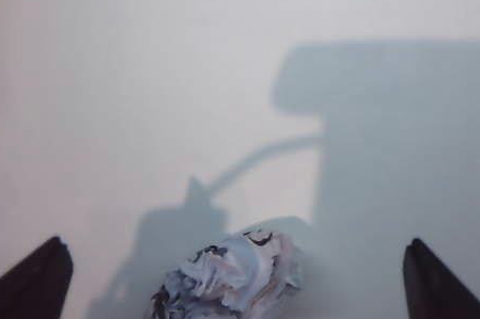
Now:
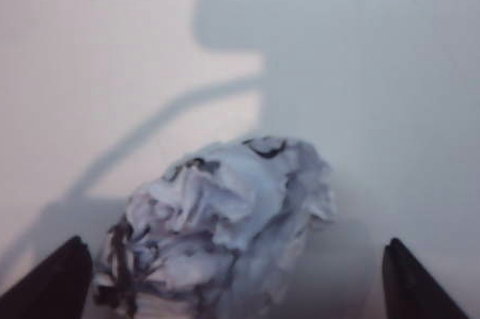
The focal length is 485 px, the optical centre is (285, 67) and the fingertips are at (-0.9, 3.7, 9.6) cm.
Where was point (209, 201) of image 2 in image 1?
[220, 276]
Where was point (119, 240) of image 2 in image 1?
[159, 303]
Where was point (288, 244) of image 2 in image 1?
[272, 306]
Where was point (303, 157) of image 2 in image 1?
[282, 244]
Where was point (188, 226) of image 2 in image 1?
[206, 293]
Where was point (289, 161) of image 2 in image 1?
[274, 247]
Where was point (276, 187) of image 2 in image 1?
[266, 265]
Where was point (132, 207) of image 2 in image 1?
[168, 280]
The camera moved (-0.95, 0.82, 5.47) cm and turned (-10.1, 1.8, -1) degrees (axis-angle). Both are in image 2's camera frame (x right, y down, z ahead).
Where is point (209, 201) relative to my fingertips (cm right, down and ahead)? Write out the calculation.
Match in image 1: (220, 276)
Lens distortion: small, but the shift is too small to rely on once the turn is undone
Estimated depth ≈ 9.6 cm
Right of the camera = (x - centre x) * depth / focal length = (209 - 285) * 9.6 / 485 = -1.5 cm
Down from the camera = (y - centre y) * depth / focal length = (201 - 67) * 9.6 / 485 = 2.7 cm
Offset = (right, down, depth) - fingertips = (-1.5, 2.7, 9.6) - (-0.9, 3.7, 9.6) = (-0.6, -1.0, 0.0) cm
Between the fingers? maybe
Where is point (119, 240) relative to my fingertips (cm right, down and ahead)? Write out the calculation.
Match in image 1: (159, 303)
Lens distortion: small
Without the rotation = (159, 303) rotated by (10.1, -1.8, 1) degrees = (148, 204)
Disparity in y = 204 - 240 = -36 px
Pixels from centre = 204 - 67 = 137 px
Depth = (focal length * move down - pixels from centre * move ahead) / disparity = (485 * 0.82 - 137 * 5.47) / (-36) = (397.7 - 749.39) / (-36) = -351.69 / (-36) = 9.8 cm
Right of the camera = (x - centre x) * depth / focal length = (119 - 285) * 9.8 / 485 = -3.4 cm
Down from the camera = (y - centre y) * depth / focal length = (240 - 67) * 9.8 / 485 = 3.5 cm
Offset = (right, down, depth) - fingertips = (-3.4, 3.5, 9.8) - (-0.9, 3.7, 9.6) = (-2.5, -0.2, 0.2) cm
Between the fingers? maybe
